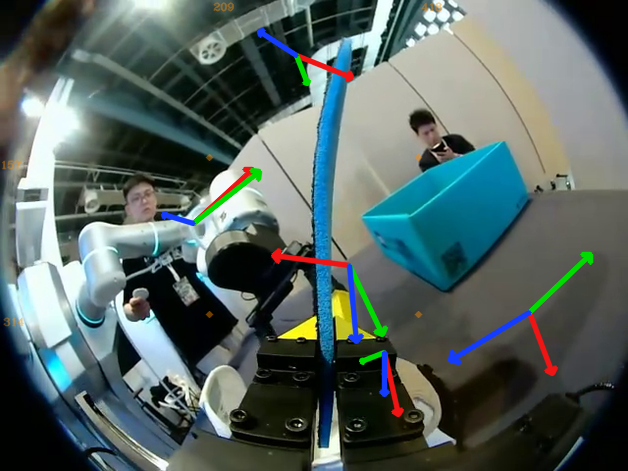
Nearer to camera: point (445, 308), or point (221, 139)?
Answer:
point (445, 308)
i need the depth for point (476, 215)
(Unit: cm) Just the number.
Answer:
27.3
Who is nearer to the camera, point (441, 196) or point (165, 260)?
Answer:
point (441, 196)
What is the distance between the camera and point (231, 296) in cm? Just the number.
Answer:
191.3
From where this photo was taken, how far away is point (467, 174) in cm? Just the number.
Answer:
26.4
